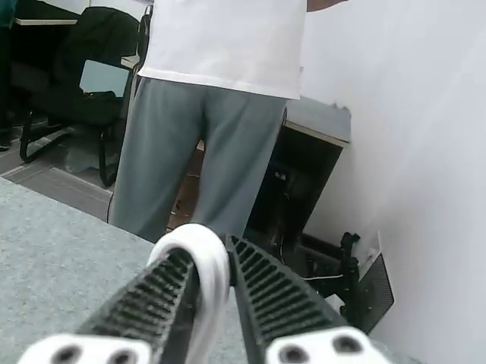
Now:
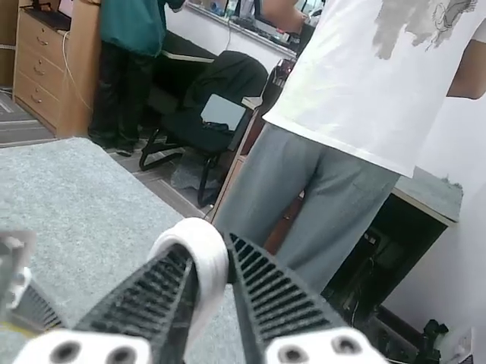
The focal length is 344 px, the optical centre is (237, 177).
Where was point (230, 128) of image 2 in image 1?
[117, 95]
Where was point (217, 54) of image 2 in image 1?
[80, 13]
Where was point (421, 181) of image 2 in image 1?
[311, 110]
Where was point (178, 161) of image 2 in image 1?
[68, 143]
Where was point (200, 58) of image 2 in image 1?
[61, 20]
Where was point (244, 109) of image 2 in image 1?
[127, 71]
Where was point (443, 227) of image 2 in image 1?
[339, 150]
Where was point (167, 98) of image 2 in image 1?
[34, 74]
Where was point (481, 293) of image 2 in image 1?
[380, 199]
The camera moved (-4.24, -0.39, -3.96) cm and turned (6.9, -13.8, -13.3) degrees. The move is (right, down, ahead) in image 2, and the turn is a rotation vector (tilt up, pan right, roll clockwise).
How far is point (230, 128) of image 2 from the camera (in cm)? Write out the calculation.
In image 1: (117, 95)
Lens distortion: small
Corrected for the turn = (117, 95) rotated by (-6.9, 13.8, 13.3) degrees = (221, 126)
Parallax in x = 221 - 230 = -9 px, too small to triangulate
Estimated depth: about 190.5 cm
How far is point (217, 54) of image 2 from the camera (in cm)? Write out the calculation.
In image 1: (80, 13)
Lens distortion: small
Corrected for the turn = (80, 13) rotated by (-6.9, 13.8, 13.3) degrees = (208, 51)
Parallax in x = 208 - 217 = -9 px, too small to triangulate
Estimated depth: about 194.6 cm
